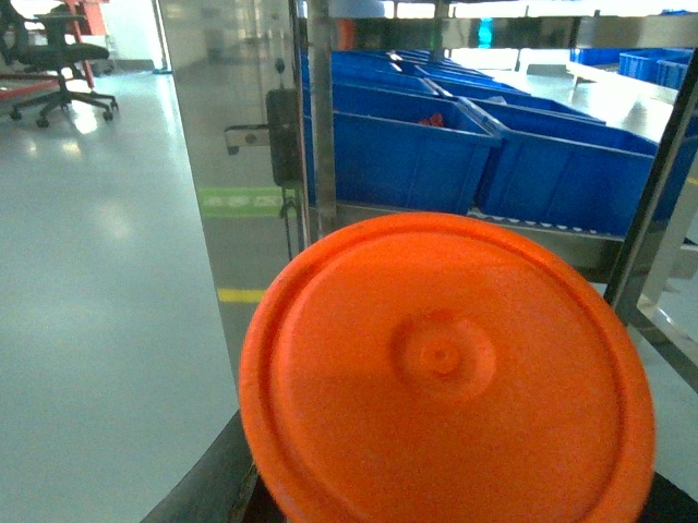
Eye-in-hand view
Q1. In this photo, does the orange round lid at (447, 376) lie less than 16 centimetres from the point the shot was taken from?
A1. yes

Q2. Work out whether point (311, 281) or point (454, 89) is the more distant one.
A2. point (454, 89)

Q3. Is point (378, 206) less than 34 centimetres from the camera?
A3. no

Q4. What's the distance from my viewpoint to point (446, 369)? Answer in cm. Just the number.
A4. 6.8

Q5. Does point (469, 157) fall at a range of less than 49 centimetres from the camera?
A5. no

